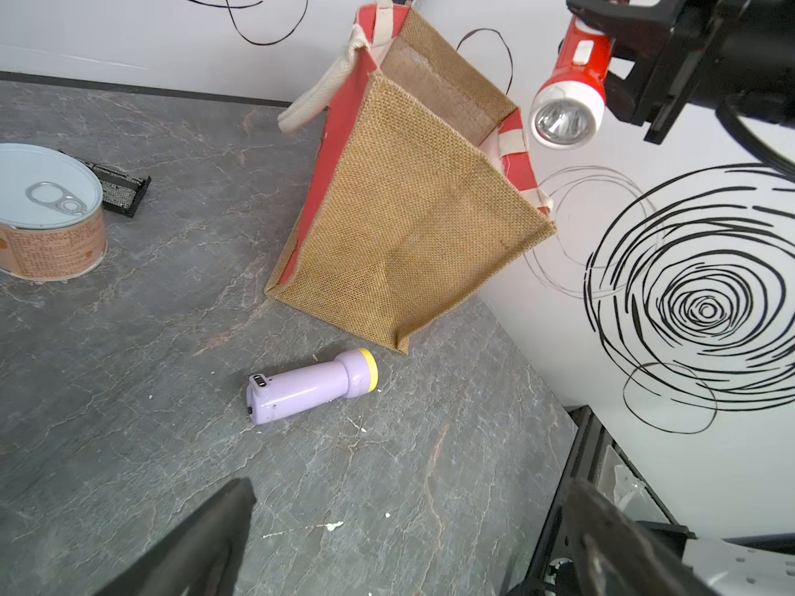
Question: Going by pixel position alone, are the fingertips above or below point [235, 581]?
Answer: above

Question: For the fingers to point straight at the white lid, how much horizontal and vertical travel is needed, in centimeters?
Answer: left 26.8cm, up 3.9cm

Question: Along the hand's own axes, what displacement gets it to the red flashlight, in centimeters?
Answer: right 10.0cm, up 10.8cm, forward 17.4cm

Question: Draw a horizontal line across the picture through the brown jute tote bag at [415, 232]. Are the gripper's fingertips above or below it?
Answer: below

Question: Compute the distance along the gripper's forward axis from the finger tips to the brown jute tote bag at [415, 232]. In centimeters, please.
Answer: 26.2cm

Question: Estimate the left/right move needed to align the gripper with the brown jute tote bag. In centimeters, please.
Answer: right 0.7cm

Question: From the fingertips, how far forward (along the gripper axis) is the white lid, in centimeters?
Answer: 17.6cm

